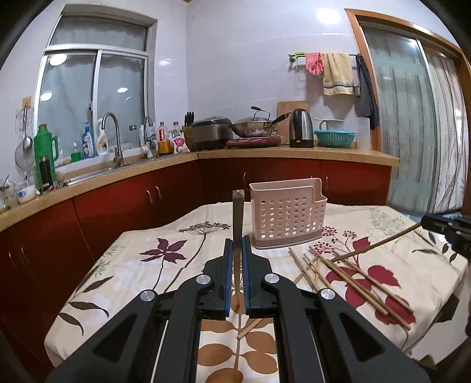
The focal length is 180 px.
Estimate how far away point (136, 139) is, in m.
1.303
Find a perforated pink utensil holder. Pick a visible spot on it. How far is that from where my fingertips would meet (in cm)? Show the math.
Where the fingertips would meet: pixel (236, 245), depth ≈ 13.1 cm
Perforated pink utensil holder: pixel (288, 210), depth ≈ 39.0 cm
Ahead = object depth − fingertip depth = 39.0 − 13.1 = 25.9 cm
Right of the fingertips ≈ 11.6 cm
Down from the fingertips ≈ -0.7 cm
Total distance = √(ahead² + right² + down²) = √(25.9² + 11.6² + (-0.7)²) = 28.4 cm
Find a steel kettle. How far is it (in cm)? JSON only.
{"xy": [301, 135], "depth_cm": 91.5}
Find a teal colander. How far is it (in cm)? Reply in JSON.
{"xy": [331, 138], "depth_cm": 95.5}
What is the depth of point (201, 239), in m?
0.476
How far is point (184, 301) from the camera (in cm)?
6.3
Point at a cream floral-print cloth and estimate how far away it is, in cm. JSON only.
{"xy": [159, 258], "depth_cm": 39.2}
